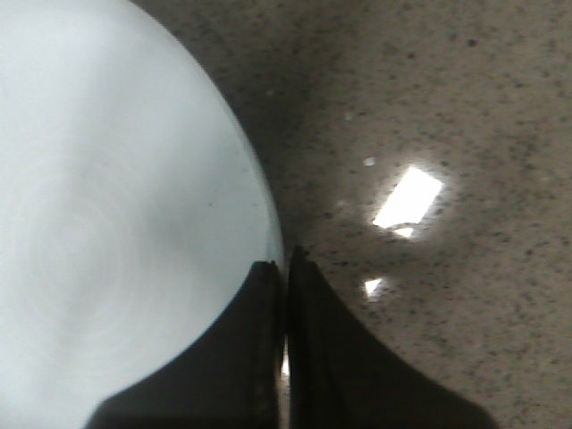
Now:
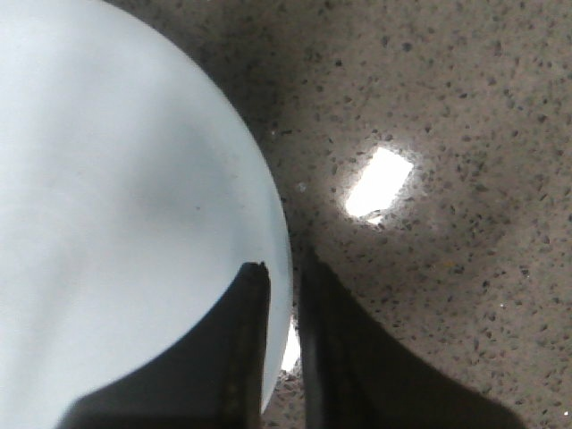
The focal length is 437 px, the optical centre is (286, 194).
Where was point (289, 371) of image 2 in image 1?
hidden
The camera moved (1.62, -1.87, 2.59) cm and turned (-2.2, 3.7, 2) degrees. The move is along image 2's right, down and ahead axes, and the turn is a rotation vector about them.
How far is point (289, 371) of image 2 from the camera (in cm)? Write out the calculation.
Match in image 1: hidden, so can't triangulate
Estimated depth ≈ 15.8 cm
